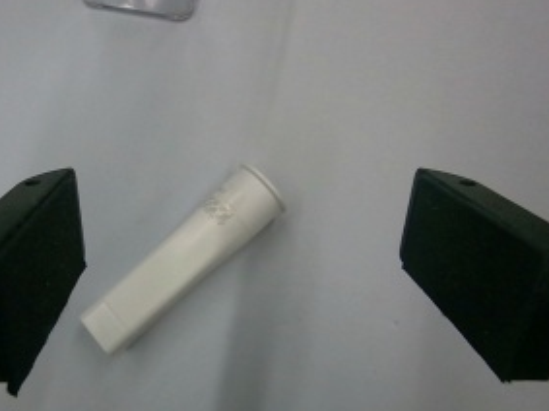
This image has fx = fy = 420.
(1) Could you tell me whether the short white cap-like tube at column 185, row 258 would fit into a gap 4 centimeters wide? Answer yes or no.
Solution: Yes.
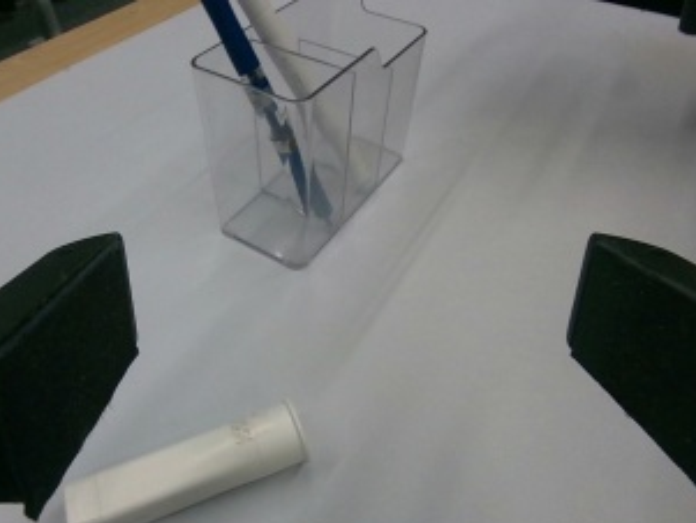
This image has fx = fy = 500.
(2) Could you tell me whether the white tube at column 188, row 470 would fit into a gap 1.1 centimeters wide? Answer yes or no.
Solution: No.
